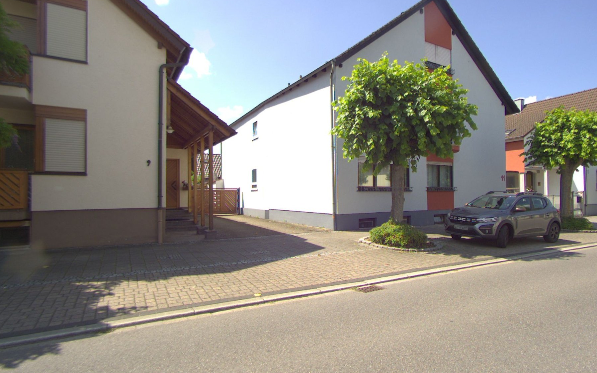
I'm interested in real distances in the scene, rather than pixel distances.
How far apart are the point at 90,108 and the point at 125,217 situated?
9.47 feet

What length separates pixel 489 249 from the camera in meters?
8.44

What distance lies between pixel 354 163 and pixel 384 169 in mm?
2053

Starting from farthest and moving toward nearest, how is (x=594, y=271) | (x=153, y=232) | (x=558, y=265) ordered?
(x=153, y=232), (x=558, y=265), (x=594, y=271)

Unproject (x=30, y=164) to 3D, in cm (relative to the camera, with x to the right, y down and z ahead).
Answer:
(-760, -59, 937)

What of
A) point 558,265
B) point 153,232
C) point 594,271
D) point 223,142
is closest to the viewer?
point 594,271

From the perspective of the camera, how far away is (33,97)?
807 cm

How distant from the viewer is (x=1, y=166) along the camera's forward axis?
7459 mm

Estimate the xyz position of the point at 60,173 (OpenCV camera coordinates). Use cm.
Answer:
(-598, -31, 829)

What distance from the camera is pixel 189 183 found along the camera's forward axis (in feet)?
44.1

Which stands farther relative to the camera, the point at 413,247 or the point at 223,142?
the point at 223,142

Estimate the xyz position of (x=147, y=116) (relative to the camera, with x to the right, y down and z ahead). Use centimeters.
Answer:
(-425, -190, 927)

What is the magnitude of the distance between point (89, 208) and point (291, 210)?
8375 mm

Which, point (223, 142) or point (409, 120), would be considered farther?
point (223, 142)

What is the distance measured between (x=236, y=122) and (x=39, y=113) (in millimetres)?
14250

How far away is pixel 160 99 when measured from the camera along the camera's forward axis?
9.44m

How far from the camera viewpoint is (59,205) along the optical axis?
27.2 ft

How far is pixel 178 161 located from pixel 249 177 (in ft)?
18.8

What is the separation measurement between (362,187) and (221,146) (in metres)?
15.6

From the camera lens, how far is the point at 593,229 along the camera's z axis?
1311 centimetres

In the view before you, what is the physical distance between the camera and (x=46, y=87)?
26.9 feet

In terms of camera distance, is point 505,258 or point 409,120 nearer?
point 505,258

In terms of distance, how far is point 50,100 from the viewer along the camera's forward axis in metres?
8.21
